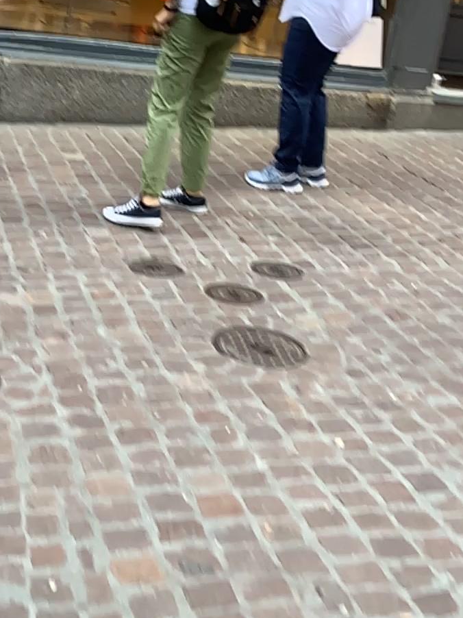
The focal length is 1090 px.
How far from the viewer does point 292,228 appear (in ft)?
15.2

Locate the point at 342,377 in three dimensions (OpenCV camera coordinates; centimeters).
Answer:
(32, 20, 329)

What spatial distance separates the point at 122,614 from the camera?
2.12 m

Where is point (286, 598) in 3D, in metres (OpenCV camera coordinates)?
(0.10, 0.56, 2.25)

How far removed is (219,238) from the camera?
14.4 feet

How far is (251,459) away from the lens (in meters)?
2.74

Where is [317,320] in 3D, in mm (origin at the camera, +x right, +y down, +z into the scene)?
(283, 36, 3702)

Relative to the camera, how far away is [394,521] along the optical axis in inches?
101

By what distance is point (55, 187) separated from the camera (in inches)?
187

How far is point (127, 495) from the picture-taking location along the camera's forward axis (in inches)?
98.9

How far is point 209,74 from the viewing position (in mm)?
4394

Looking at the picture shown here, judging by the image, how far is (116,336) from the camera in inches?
133
